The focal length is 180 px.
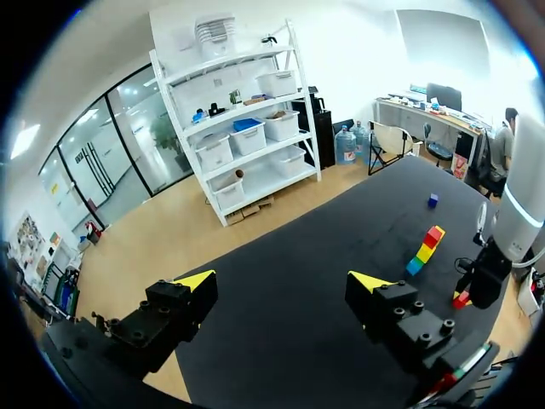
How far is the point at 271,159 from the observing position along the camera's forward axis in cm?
186.0

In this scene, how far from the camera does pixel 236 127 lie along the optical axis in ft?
4.714

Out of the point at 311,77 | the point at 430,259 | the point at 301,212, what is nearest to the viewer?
the point at 430,259

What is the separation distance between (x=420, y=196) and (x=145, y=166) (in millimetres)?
3314

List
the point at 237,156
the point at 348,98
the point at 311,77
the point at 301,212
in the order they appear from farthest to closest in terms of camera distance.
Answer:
the point at 348,98
the point at 311,77
the point at 301,212
the point at 237,156

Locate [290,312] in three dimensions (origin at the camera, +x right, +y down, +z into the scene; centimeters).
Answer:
(2.2, 22.1, 33.5)

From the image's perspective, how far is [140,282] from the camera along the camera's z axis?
1.267 meters

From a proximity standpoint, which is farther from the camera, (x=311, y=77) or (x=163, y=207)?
(x=163, y=207)

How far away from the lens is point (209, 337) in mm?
305

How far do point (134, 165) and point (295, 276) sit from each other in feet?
10.163

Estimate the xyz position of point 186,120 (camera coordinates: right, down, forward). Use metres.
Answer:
(-0.904, -0.847, 1.412)

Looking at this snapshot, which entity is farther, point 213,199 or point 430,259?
point 213,199

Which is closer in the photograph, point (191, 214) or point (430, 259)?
point (430, 259)

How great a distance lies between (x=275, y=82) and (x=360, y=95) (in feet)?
5.594

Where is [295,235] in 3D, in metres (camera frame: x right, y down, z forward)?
(0.040, 0.076, 0.498)

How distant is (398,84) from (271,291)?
3769mm

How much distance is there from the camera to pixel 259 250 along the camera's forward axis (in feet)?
1.585

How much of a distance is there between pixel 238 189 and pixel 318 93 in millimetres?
1559

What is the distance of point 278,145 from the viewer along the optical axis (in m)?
1.497

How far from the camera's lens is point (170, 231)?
1781 mm

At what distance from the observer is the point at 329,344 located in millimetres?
263

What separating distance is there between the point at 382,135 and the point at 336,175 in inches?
27.98

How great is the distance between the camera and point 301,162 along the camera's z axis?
69.19 inches
